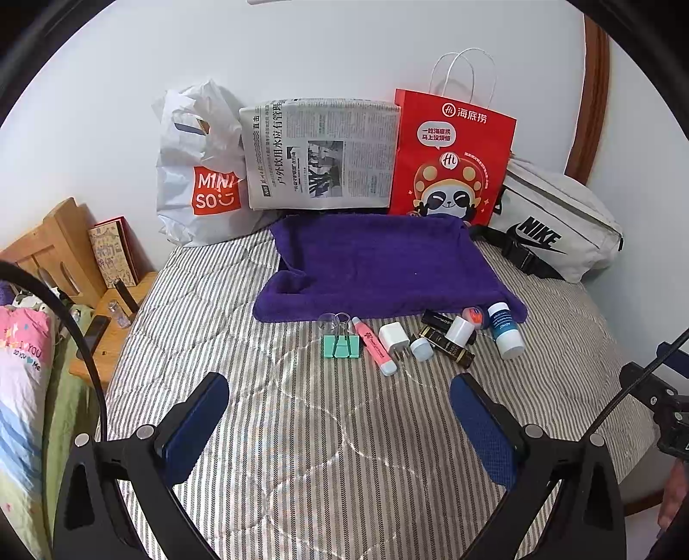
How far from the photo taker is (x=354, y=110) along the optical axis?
0.353 meters

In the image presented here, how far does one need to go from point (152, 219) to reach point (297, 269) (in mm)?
518

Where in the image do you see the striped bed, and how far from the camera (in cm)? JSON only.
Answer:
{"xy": [345, 452], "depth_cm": 22.5}

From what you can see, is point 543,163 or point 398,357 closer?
point 398,357

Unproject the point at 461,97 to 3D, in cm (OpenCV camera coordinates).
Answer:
(24.9, -40.9, 37.8)

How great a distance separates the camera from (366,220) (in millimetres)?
464

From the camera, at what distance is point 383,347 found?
0.303 m

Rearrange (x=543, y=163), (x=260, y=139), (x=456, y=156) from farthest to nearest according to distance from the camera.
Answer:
(x=543, y=163), (x=456, y=156), (x=260, y=139)

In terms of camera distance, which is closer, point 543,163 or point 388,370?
point 388,370

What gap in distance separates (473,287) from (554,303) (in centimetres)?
18.9

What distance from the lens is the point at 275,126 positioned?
362mm

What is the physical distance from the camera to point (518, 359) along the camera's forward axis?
0.297 m

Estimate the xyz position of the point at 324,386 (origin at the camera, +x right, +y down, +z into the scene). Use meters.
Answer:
(-0.016, 0.096, 0.277)

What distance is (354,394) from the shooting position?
27.1cm

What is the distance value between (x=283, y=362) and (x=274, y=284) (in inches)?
3.94

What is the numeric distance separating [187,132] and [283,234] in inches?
8.99

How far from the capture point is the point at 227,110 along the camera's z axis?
30.1 centimetres

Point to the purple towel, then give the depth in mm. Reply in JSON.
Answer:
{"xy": [379, 267], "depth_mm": 411}

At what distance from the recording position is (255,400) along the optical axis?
0.861 feet
